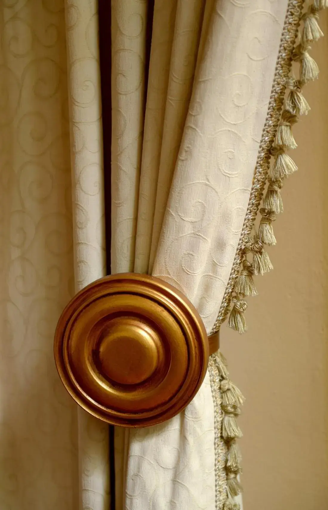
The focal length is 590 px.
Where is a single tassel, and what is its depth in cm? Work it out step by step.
Pixel: (258, 256)
Edges: (251, 237), (264, 272)
Size in pixels = √((264 - 251)² + (272 - 237)²) = 37 px
Real size ≈ 2.9 cm
Distance = focal length × real size / size in pixels = 590 × 2.9 / 37 = 46.2 cm
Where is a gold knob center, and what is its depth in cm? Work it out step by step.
Pixel: (128, 351)
Edges: (127, 317), (129, 384)
Size in pixels = √((129 - 127)² + (384 - 317)²) = 67 px
Real size ≈ 5.0 cm
Distance = focal length × real size / size in pixels = 590 × 5.0 / 67 = 44.0 cm
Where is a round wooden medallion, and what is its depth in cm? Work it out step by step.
Pixel: (130, 349)
Edges: (72, 299), (190, 399)
Size in pixels = √((190 - 72)² + (399 - 299)²) = 155 px
Real size ≈ 11.5 cm
Distance = focal length × real size / size in pixels = 590 × 11.5 / 155 = 43.8 cm
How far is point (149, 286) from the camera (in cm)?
42.9
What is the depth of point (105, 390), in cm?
44.3
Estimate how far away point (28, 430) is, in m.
0.549
